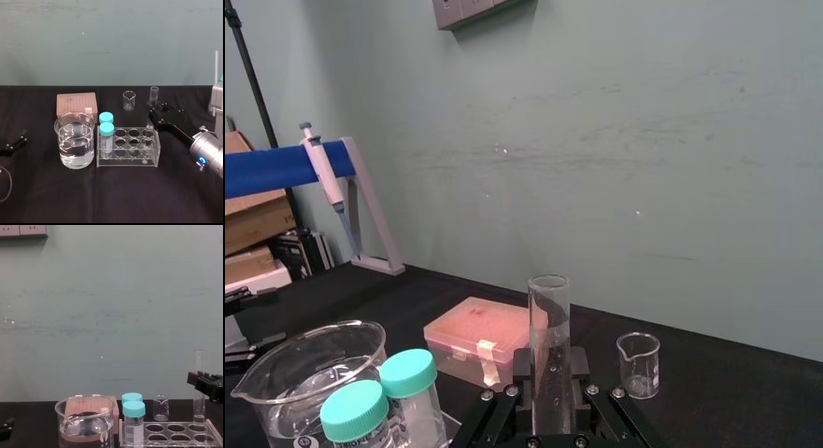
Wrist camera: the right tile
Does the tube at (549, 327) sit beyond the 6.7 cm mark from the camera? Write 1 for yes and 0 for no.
1
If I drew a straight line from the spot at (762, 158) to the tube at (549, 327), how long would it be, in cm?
roughly 57 cm
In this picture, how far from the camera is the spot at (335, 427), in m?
roughly 0.20 m
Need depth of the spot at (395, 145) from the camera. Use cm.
roughly 115 cm
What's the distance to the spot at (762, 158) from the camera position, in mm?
roughly 574 mm
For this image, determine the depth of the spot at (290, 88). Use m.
roughly 1.47 m
